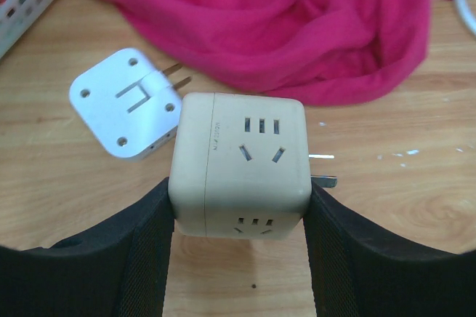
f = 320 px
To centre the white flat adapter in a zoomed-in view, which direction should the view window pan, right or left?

Left.

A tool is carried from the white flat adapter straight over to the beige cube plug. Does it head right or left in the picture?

Right.

